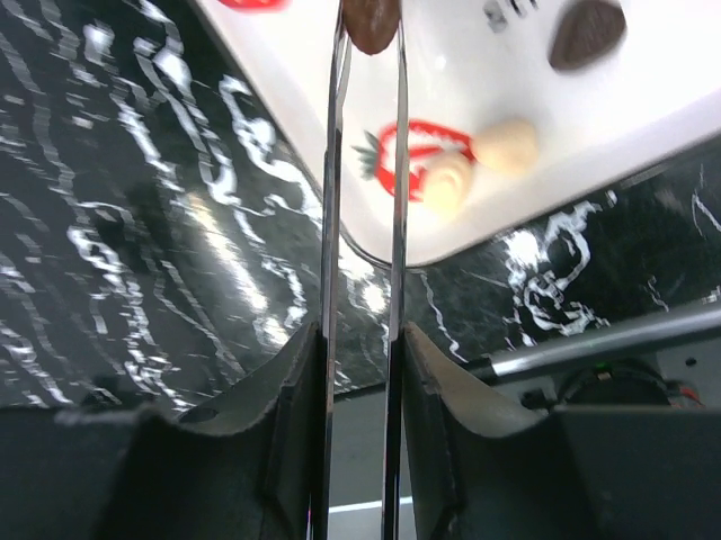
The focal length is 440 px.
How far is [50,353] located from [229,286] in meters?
0.215

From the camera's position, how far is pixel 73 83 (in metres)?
0.275

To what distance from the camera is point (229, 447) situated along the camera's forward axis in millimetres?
46

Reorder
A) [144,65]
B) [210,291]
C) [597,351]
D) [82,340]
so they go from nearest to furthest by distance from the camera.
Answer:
[144,65]
[597,351]
[210,291]
[82,340]

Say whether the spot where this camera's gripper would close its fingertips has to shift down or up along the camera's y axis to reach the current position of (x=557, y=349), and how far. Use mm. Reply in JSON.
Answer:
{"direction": "down", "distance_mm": 31}

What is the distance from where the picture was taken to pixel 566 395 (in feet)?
0.987

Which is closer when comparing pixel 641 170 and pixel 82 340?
pixel 641 170

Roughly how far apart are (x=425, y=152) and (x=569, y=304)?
13.5 cm

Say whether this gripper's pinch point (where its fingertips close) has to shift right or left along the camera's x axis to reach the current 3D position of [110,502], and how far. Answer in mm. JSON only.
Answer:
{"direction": "left", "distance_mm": 16}

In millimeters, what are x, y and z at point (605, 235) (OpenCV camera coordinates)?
(141, -23, 257)

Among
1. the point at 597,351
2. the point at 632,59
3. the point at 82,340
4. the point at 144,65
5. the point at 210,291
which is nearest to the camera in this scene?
the point at 632,59

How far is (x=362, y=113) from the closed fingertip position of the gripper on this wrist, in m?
0.146

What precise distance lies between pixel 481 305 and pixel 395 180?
0.104m

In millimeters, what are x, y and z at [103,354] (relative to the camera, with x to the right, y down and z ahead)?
(-233, 71, 389)

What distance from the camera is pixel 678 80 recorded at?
8.23 inches

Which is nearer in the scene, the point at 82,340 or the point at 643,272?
the point at 643,272

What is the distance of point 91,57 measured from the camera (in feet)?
0.869

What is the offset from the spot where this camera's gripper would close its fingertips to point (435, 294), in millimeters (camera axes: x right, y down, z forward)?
(49, -6, 147)

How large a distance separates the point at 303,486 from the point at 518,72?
21.6 cm

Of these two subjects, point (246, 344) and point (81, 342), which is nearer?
point (246, 344)

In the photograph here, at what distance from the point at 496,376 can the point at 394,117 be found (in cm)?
19.2

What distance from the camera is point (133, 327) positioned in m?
0.366

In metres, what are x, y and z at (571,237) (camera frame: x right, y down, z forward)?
(0.123, -0.022, 0.261)

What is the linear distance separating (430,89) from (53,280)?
1.092 feet

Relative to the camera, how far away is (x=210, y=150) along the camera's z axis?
10.96 inches

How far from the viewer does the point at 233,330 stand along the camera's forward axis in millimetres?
346

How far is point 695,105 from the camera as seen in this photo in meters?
0.212
